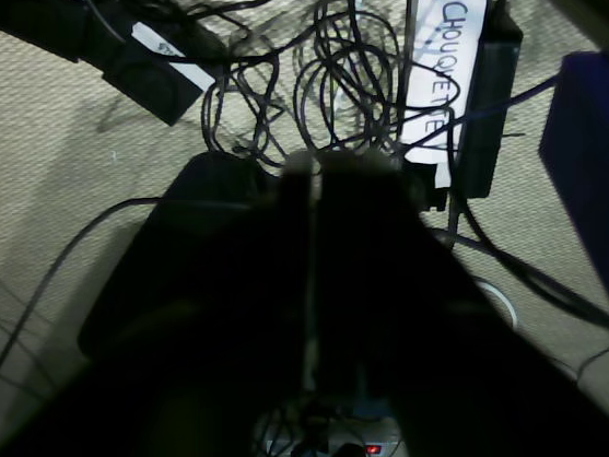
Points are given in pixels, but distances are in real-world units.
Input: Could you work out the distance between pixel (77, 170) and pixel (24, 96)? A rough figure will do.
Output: About 99 mm
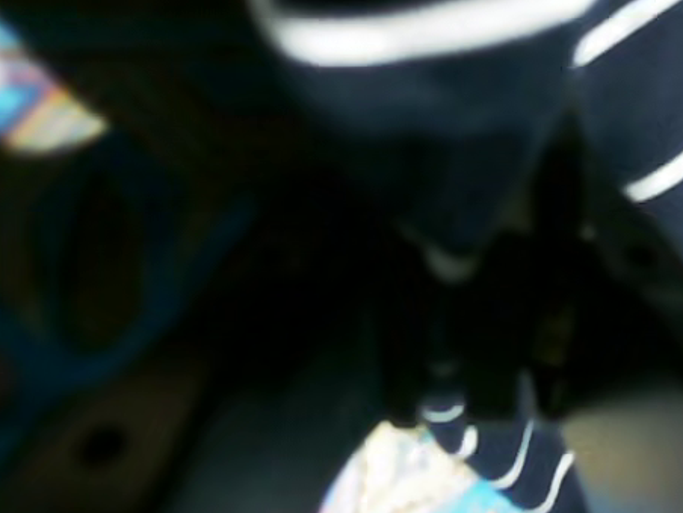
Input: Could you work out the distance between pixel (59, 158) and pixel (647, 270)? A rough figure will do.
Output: About 60 mm
